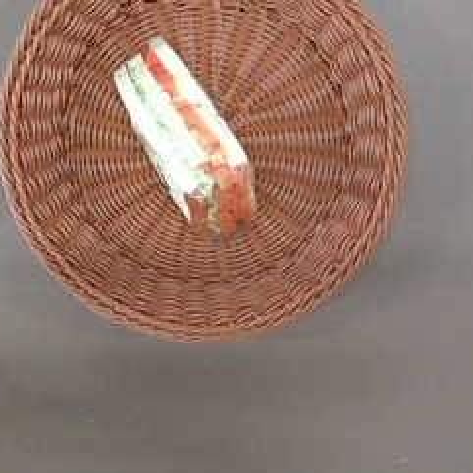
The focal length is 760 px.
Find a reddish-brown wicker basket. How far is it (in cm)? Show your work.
Location: (287, 53)
Edges: (3, 170), (403, 97)
Span in pixels = √((403 - 3)² + (170 - 97)²) = 407 px
Physical span ≈ 29.0 cm
Depth = focal length × physical span / span in pixels = 760 × 29.0 / 407 = 54.2 cm
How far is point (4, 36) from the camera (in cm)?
57.9
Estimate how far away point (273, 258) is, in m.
0.605
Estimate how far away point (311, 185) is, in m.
0.592
